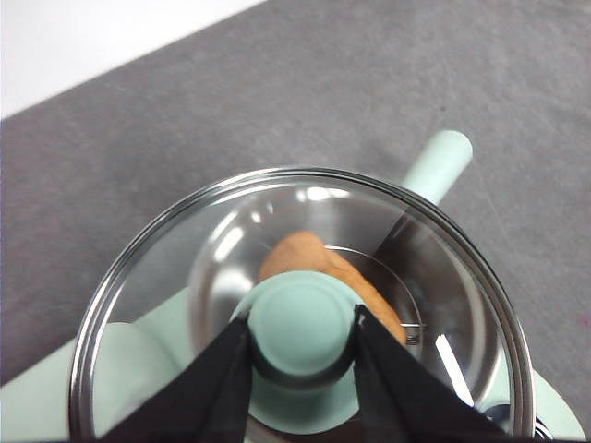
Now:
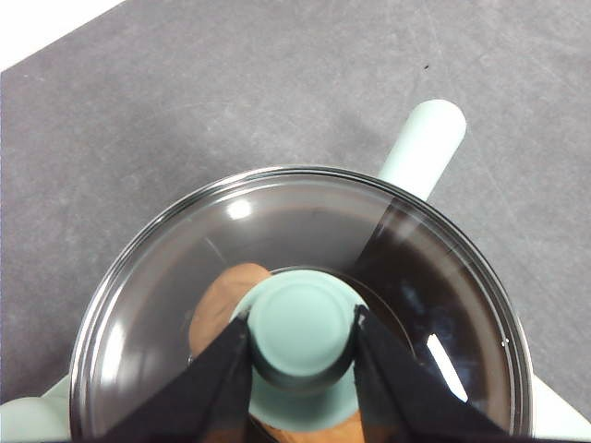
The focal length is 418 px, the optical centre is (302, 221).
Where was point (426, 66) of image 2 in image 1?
[442, 108]
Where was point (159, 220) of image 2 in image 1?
moved
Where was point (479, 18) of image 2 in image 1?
[489, 74]
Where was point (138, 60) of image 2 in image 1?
[203, 82]
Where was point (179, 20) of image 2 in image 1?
[239, 53]
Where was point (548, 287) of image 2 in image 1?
[531, 293]
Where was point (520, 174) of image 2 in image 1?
[514, 202]
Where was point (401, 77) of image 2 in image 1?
[420, 115]
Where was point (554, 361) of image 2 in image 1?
[532, 352]
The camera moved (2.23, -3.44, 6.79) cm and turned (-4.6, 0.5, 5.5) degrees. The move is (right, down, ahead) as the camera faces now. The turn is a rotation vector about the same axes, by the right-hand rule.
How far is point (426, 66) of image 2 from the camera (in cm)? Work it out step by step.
Match in image 1: (442, 108)
Lens distortion: small
Without the rotation = (442, 108) rotated by (4.6, -0.5, -5.5) degrees = (428, 58)
Disparity in y = 58 - 66 = -8 px, too small to triangulate
Depth ≈ 40.8 cm
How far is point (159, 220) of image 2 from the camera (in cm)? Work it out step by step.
Match in image 1: it moved, so can't triangulate
Depth ≈ 16.6 cm
